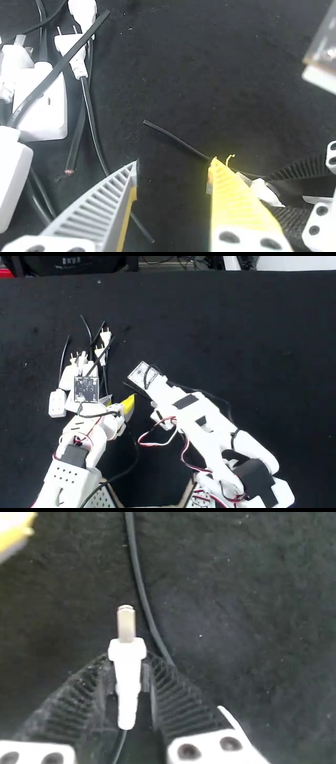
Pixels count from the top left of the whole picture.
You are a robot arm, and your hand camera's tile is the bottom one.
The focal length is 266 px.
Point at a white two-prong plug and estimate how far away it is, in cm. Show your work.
Position in the image: (125, 682)
Edge pixels: (127, 605), (127, 730)
Size in pixels = 730 - 605 = 125 px
Physical size: about 5.5 cm
Distance from the camera = focal length * physical size / size in pixels = 266 * 5.5 / 125 = 11.7 cm
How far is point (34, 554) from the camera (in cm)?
11.2
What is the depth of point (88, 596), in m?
0.118
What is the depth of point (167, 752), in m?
0.073
